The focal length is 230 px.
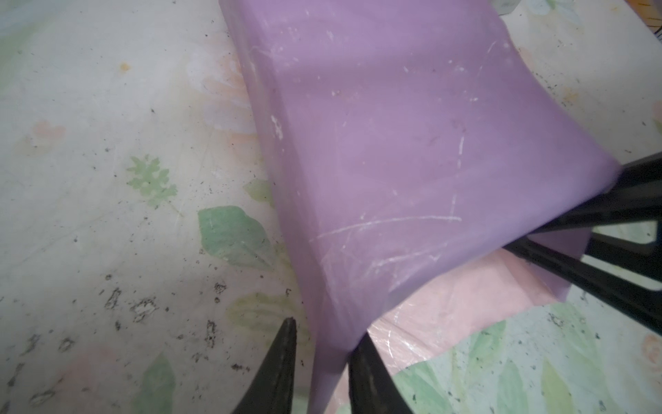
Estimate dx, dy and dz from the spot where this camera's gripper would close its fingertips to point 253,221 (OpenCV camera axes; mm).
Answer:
(-43, -38, 52)

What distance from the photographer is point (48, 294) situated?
117 millimetres

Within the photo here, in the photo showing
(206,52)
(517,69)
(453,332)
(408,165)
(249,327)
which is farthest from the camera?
(206,52)

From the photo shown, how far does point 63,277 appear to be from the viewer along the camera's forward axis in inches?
4.72

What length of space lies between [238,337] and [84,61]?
0.653 ft

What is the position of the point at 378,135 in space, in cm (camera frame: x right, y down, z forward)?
(2.0, -2.1, 8.2)

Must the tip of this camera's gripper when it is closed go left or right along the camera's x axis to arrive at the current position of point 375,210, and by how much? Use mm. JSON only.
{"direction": "right", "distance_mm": 18}

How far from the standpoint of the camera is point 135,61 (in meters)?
0.17

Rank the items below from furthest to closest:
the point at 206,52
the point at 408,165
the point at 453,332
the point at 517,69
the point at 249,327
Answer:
the point at 206,52, the point at 453,332, the point at 249,327, the point at 517,69, the point at 408,165

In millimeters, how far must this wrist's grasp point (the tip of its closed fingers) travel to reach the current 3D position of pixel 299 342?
46

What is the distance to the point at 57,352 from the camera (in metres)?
0.11

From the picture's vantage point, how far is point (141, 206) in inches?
5.39

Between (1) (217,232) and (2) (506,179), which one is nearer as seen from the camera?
(2) (506,179)

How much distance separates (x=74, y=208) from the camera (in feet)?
0.43

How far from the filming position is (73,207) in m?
0.13

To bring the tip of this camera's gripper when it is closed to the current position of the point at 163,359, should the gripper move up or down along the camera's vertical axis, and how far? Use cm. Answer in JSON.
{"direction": "down", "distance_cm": 2.5}

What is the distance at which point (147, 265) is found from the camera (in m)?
0.13

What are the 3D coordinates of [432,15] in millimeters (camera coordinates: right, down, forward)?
(50, -78, 106)

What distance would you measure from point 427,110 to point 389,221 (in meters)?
0.04

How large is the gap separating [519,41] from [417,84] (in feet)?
0.93

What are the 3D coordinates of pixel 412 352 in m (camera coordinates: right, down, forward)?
(0.054, 0.087, 0.140)

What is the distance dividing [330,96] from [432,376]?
0.16 metres

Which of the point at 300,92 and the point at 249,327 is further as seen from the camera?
the point at 249,327

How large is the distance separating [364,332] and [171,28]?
0.23 metres

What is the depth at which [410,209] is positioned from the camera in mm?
76

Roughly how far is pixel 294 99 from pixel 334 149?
0.89 inches

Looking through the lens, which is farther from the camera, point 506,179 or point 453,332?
point 453,332
